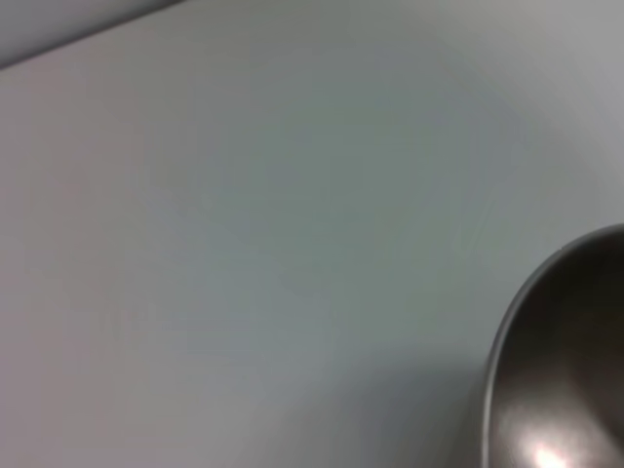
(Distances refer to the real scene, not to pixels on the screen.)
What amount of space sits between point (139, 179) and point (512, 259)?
0.20m

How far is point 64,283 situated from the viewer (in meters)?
0.25

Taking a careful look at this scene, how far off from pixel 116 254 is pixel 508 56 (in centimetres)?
30.0

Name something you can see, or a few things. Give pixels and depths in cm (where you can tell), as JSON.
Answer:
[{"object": "bowl", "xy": [570, 381]}, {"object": "white table", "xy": [274, 253], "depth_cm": 28.5}]

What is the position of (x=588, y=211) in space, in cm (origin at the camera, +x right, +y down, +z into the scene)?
(16.6, -1.5, 35.2)

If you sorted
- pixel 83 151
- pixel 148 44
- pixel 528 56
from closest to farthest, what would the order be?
pixel 83 151 < pixel 148 44 < pixel 528 56

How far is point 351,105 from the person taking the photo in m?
0.35

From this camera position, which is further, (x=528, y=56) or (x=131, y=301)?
(x=528, y=56)

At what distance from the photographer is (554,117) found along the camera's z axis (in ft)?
1.28

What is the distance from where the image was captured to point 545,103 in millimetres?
397

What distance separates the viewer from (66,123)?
29.6cm

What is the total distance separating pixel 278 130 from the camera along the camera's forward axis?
327 millimetres

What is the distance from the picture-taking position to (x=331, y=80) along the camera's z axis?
35.9cm

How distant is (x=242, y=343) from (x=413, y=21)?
266mm

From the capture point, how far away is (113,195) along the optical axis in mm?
281

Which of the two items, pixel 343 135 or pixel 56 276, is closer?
pixel 56 276

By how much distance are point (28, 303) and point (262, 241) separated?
4.12 inches

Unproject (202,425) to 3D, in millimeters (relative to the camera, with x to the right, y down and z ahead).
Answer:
(-41, 74, 235)
